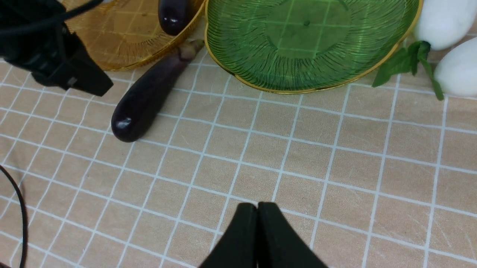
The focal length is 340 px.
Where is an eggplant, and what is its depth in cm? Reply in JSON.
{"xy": [141, 102], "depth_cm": 40.6}
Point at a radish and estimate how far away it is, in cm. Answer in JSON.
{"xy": [456, 69], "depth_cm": 30.1}
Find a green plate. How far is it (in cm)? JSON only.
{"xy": [295, 45], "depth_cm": 39.2}
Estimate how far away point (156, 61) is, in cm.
44.9
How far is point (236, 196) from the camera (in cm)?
35.4
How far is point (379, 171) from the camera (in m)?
0.32
